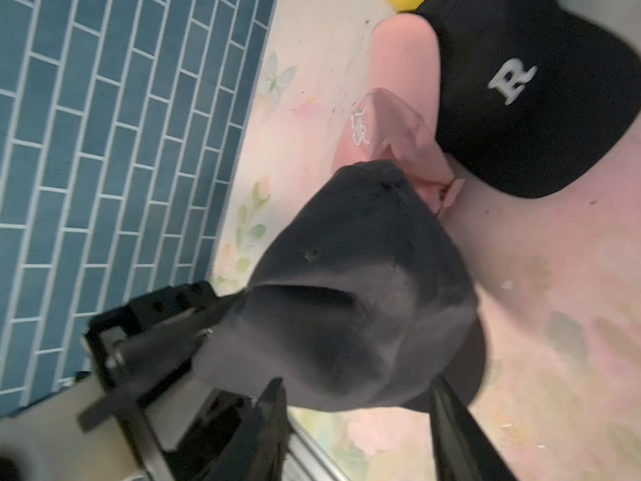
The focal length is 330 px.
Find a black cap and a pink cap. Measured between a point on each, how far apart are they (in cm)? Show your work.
Black cap: at (544, 84), depth ≈ 31.6 cm
Pink cap: at (392, 123), depth ≈ 32.9 cm
Gap in the image plane ≈ 14.5 cm
Depth gap = 32.9 - 31.6 = 1.3 cm
Straight-line distance = √(gap in the image plane² + depth gap²) = √(14.5² + 1.3²) = 14.6 cm
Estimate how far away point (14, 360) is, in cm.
58.6
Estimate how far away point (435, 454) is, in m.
0.088
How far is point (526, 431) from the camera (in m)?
0.321
